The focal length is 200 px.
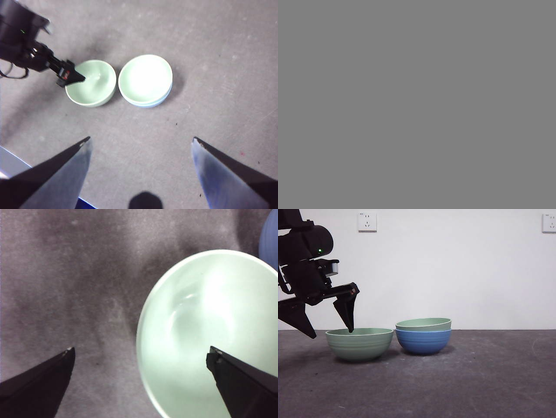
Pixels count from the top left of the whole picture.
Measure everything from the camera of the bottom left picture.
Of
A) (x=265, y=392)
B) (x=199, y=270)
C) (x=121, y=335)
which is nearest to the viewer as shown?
(x=265, y=392)

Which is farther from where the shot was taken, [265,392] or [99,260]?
[99,260]

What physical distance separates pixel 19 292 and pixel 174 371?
15.4 cm

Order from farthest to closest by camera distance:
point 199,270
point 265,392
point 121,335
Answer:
point 121,335 > point 199,270 > point 265,392

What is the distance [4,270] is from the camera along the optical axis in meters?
0.170

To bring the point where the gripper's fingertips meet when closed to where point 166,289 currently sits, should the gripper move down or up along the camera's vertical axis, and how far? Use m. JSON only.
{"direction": "up", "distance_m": 0.046}

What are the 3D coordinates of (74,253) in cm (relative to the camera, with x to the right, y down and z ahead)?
(-6.3, -5.6, 18.3)

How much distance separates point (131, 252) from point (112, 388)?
0.424ft

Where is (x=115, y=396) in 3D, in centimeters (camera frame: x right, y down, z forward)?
(-2.4, 7.5, 17.9)

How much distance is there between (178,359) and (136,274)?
0.303 feet

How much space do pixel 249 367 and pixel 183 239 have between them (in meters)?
0.150

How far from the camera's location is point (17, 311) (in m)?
0.169

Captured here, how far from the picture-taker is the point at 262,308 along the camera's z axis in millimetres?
180

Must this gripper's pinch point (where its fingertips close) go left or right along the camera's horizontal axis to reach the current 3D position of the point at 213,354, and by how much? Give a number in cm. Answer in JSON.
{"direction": "right", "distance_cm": 4.5}

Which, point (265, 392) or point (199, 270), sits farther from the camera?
point (199, 270)

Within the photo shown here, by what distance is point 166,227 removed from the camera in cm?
20.4

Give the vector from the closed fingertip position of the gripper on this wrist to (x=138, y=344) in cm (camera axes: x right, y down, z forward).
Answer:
(-0.2, -0.6, 0.3)

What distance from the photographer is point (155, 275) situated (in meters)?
0.197

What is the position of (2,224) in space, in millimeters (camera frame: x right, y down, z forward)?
(-123, -78, 173)

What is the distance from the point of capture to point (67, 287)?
179 millimetres

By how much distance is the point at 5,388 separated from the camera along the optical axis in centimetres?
8.0

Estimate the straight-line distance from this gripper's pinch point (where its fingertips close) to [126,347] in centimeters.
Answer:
5.5

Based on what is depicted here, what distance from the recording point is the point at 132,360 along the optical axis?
0.609 ft

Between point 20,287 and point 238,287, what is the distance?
0.193 m

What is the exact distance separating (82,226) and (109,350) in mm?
120

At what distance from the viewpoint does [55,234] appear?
7.13 inches
